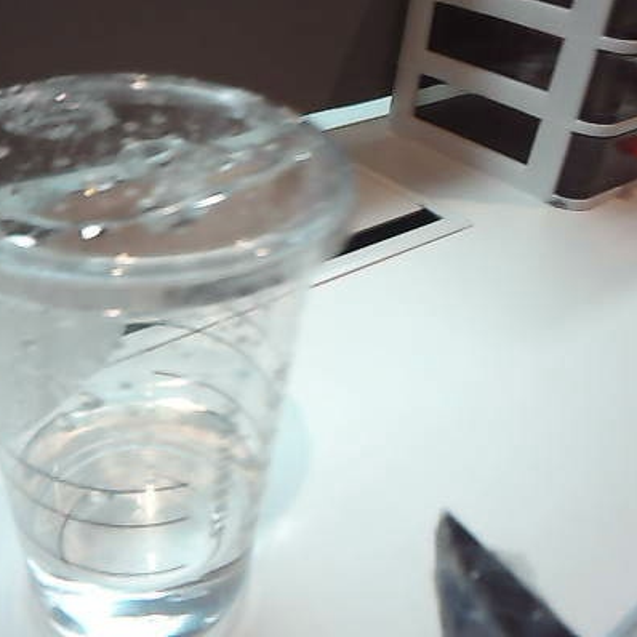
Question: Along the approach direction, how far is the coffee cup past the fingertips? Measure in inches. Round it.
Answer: Around 2 inches

